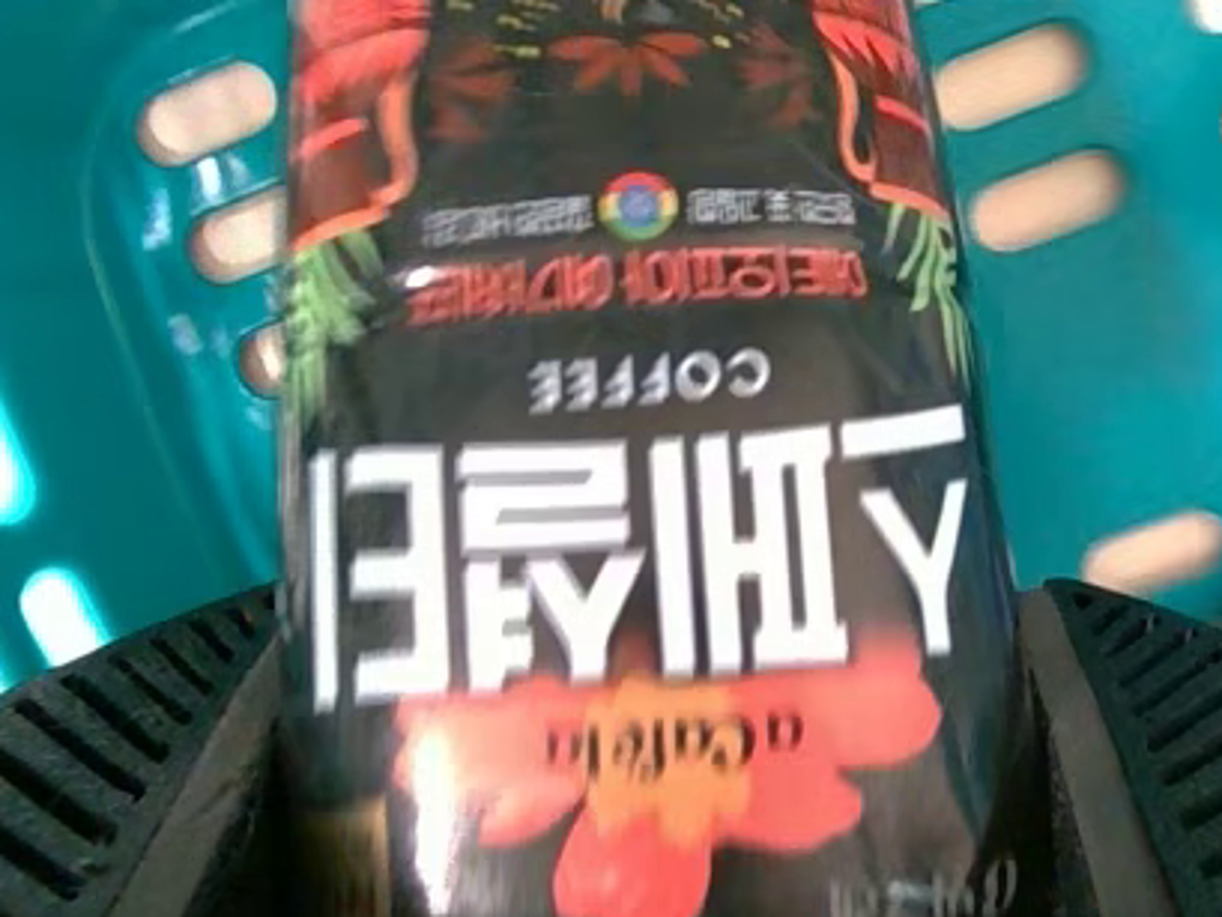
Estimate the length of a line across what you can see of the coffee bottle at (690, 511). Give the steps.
True size ~ 5.8 cm
Edge pixels: (284, 528), (989, 500)
Apparent size = sqrt((989 - 284)**2 + (528 - 500)**2) = 706 px
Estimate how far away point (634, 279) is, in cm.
9.0
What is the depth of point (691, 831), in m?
0.08
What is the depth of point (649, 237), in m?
0.09
